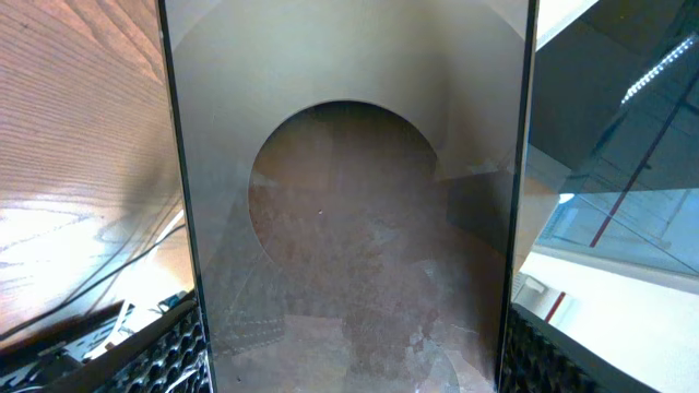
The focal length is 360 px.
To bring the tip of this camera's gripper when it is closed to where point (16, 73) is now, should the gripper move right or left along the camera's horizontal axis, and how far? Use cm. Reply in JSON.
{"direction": "left", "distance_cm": 24.2}

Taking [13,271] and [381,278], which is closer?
[381,278]

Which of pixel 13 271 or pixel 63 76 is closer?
pixel 63 76

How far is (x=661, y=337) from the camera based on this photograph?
1752 mm

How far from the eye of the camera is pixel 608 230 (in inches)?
93.51

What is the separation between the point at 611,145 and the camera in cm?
207.2

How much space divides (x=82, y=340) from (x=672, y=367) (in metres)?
2.332

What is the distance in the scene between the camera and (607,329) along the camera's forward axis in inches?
86.82

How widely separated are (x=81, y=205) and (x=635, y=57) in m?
1.381

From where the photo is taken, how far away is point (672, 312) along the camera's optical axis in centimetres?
159.4

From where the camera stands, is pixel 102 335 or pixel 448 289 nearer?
pixel 448 289

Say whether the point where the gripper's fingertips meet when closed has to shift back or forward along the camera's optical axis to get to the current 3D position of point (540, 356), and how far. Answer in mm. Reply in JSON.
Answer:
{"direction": "back", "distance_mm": 17}

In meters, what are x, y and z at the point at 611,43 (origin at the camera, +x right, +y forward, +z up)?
(0.758, 1.028, 0.450)

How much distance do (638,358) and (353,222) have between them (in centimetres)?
256.6

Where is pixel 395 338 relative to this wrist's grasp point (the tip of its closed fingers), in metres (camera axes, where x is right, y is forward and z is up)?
(0.012, -0.005, -0.003)

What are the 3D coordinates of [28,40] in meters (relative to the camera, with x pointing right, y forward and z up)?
(-0.229, 0.249, 0.110)

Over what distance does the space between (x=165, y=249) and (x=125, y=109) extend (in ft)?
1.253

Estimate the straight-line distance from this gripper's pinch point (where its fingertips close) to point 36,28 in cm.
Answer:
31.1

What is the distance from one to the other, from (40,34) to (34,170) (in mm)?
127

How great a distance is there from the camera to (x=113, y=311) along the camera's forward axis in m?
0.616

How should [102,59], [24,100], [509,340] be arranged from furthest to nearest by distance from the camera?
[102,59] > [24,100] > [509,340]

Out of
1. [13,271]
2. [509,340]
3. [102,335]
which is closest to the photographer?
[509,340]

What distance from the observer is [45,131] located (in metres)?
0.302

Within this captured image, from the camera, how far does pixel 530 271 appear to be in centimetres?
294.9

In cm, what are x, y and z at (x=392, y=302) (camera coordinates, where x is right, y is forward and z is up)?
(1.0, 8.8, -2.6)

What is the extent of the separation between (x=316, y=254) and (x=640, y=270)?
68.04 inches

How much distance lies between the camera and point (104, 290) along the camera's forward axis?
0.563 m
